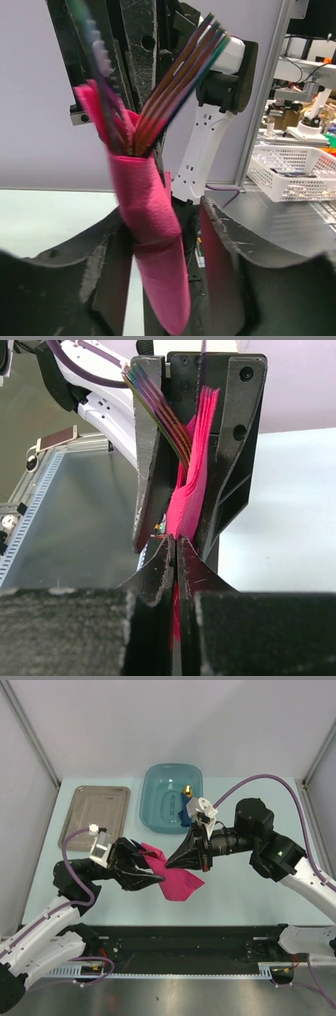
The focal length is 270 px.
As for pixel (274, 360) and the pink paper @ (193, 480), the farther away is pixel (274, 360).
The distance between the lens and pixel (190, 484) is 12.7 centimeters.
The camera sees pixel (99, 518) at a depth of 70.1 centimeters.
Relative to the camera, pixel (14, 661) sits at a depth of 3.0 centimeters.
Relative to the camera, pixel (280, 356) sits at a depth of 59.6 centimeters.
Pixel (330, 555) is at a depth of 49.7 centimeters.
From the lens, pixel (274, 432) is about 71.5 centimeters away.
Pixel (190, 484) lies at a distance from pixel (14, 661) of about 10.5 centimeters.
